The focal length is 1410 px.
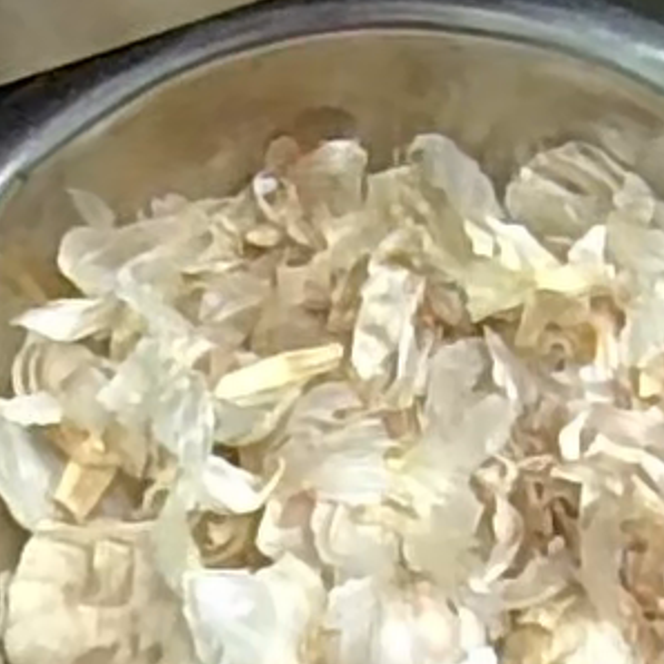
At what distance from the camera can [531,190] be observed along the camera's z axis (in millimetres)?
453

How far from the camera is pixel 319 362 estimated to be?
0.444 metres

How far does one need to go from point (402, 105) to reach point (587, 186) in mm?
79

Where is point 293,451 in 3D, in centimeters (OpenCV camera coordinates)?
(-1.2, 3.6, 42.4)

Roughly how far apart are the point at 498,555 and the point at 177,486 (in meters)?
0.097

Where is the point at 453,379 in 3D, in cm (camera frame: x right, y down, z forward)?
(3.8, 1.5, 44.1)

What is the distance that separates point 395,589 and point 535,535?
5.1 centimetres

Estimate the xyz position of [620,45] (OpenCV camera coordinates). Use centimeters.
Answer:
(8.7, -8.6, 41.6)

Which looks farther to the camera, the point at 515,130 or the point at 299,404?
the point at 515,130

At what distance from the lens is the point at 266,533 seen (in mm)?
424

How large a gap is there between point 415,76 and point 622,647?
0.204m

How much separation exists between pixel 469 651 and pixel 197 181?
189 mm

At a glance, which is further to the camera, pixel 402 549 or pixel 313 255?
pixel 313 255

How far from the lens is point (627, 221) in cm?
44.0

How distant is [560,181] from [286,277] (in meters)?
0.093

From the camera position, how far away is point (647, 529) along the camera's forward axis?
1.350 ft

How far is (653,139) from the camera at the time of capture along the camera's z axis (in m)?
0.437

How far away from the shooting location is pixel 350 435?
424 millimetres

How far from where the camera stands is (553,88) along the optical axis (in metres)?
0.470

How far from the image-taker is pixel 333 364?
0.445 m
